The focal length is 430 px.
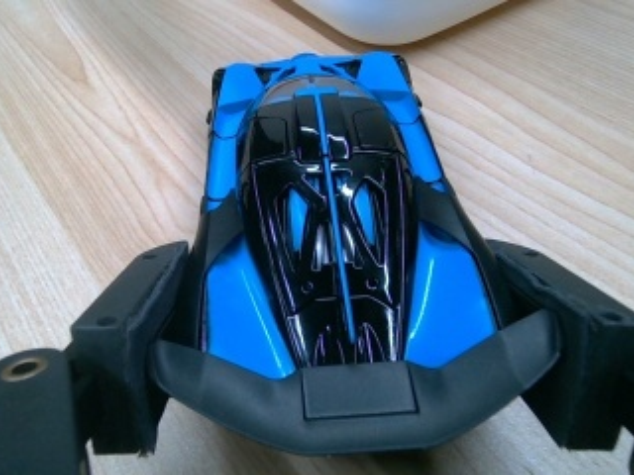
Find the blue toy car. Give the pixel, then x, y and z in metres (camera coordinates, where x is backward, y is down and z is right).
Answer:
[327, 238], at (-0.080, 0.000, 0.002)

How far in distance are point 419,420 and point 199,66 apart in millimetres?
181

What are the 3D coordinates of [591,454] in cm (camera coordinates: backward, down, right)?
(-8.7, 4.3, 5.4)

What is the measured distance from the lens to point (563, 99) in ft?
0.577

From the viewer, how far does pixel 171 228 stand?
0.141 metres

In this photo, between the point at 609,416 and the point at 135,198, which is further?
the point at 135,198

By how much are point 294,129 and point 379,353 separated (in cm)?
4.9

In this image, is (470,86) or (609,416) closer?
(609,416)

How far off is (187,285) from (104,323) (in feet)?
0.065

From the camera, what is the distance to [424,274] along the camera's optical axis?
81mm

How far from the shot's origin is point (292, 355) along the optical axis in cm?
7.3

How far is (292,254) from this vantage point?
0.262ft

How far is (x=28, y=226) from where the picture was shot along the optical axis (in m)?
0.142

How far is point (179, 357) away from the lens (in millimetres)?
67

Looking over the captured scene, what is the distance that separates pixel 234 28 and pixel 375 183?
16.4cm

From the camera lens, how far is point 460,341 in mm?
74

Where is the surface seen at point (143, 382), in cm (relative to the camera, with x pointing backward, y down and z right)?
(-6.8, 2.4, -2.8)

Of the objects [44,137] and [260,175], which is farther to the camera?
[44,137]
